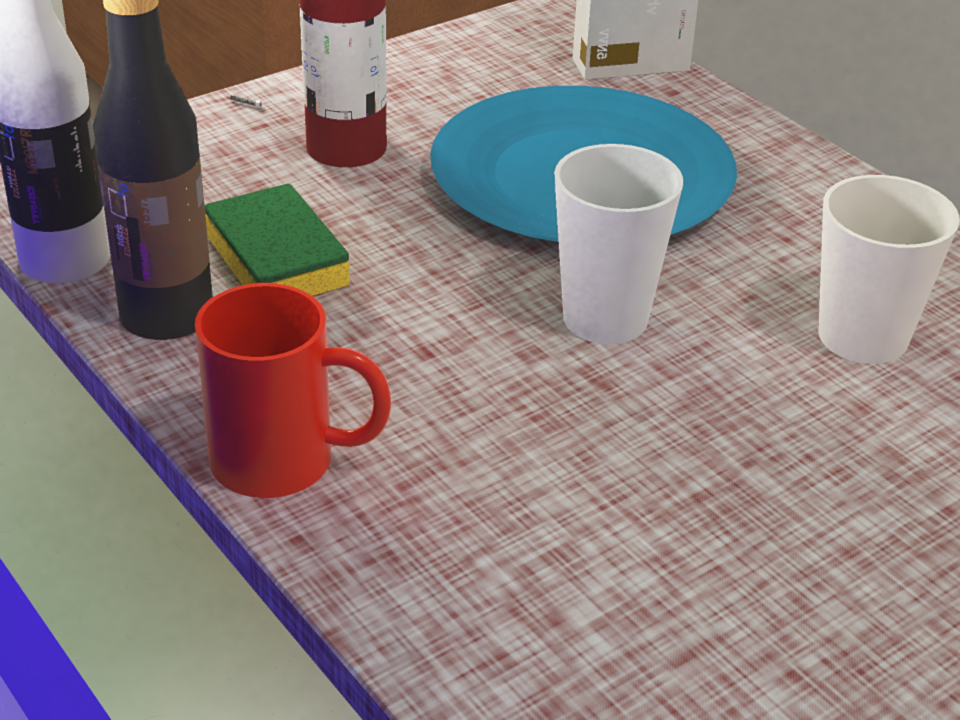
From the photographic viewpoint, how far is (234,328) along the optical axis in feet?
2.938

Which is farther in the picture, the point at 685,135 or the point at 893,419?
the point at 685,135

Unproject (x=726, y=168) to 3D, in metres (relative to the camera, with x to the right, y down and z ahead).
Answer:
(0.178, -0.138, 1.156)

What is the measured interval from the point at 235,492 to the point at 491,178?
14.24 inches

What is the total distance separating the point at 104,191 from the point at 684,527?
393mm

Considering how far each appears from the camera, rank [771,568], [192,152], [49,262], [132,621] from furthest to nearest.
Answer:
[132,621] → [49,262] → [192,152] → [771,568]

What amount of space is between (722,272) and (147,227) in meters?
0.384

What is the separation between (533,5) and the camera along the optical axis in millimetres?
1393

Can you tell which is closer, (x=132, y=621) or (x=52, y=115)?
(x=52, y=115)

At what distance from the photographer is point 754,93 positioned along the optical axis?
2.764 metres

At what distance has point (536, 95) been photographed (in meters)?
1.236

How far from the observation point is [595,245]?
960mm

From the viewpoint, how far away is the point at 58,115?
0.978m

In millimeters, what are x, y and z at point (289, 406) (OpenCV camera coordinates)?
(-102, 25, 857)

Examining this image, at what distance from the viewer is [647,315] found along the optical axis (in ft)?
3.330

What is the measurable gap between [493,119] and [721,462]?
394 millimetres

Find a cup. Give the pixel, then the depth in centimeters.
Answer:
[612,239], 95.3 centimeters

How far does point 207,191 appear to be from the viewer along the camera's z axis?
114.1 centimetres
